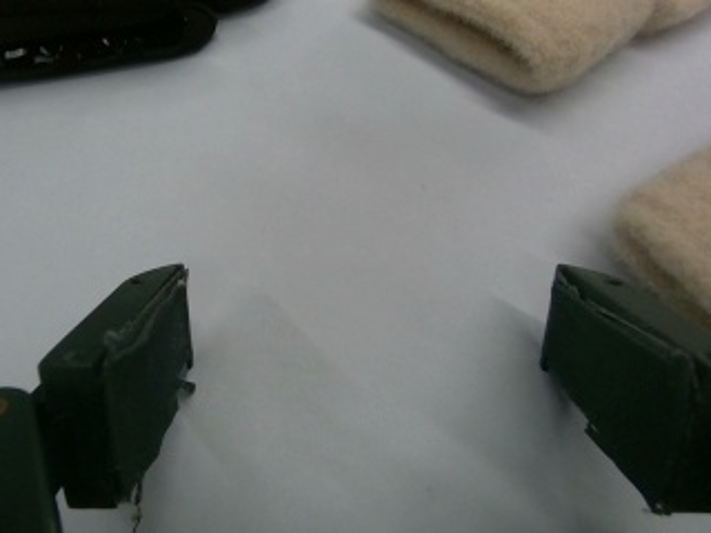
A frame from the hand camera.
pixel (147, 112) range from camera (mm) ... 139
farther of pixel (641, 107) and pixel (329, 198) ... pixel (641, 107)
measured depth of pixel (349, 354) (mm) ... 108
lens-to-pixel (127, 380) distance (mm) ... 64
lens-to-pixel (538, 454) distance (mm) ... 101
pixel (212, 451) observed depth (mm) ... 97
